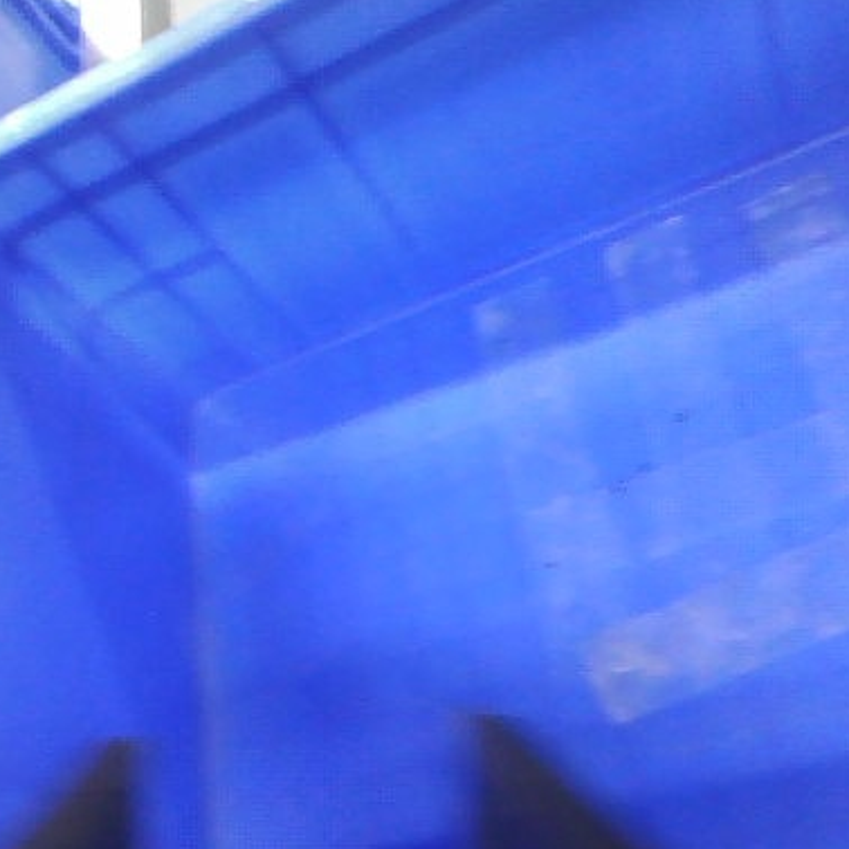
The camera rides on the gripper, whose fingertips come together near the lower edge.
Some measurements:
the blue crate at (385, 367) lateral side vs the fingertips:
right
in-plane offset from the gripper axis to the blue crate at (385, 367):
40 mm right, 30 mm down
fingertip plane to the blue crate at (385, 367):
336 mm
